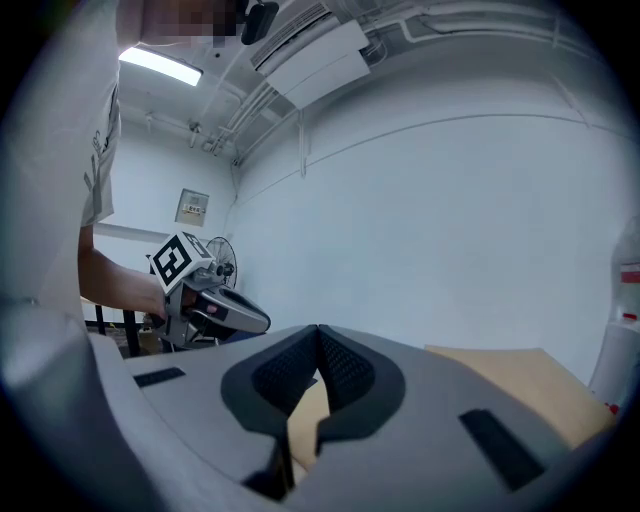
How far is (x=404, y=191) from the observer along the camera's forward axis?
0.834 meters

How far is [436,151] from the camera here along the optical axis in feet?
2.335

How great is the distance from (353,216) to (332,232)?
197mm

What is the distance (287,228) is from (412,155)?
1196 mm

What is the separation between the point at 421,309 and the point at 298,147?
74.95 inches

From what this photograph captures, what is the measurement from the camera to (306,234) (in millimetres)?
1278

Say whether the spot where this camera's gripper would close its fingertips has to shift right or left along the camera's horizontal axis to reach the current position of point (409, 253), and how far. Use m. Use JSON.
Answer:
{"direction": "right", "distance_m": 0.502}

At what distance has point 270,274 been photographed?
152.1 centimetres

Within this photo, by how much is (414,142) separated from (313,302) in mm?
1380

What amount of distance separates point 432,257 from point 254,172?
2.535m

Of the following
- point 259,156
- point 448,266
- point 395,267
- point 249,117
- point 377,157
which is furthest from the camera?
point 259,156

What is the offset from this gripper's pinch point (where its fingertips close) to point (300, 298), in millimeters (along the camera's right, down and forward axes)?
(-173, 342, 1126)

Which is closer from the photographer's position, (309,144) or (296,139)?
(309,144)

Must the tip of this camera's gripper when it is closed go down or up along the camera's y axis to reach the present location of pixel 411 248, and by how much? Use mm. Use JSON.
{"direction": "up", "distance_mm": 71}

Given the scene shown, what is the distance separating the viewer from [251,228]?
1907 mm

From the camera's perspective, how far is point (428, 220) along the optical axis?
73.7cm

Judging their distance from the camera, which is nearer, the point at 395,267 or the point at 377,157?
the point at 395,267

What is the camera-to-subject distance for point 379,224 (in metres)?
0.912

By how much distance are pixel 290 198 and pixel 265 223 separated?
458 mm

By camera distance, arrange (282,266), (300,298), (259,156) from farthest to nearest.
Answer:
(259,156) > (282,266) > (300,298)

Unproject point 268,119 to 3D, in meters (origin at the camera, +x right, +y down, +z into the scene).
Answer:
(-0.768, -1.900, 1.694)

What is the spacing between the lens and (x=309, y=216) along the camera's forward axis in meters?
1.282

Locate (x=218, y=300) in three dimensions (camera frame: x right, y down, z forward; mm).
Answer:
(-138, 65, 173)

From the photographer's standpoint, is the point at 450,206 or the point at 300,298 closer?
the point at 450,206

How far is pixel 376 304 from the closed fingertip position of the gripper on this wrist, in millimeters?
867

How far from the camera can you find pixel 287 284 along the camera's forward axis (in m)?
1.350

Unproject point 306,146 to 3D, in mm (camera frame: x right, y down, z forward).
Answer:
(-170, -1159, 1466)
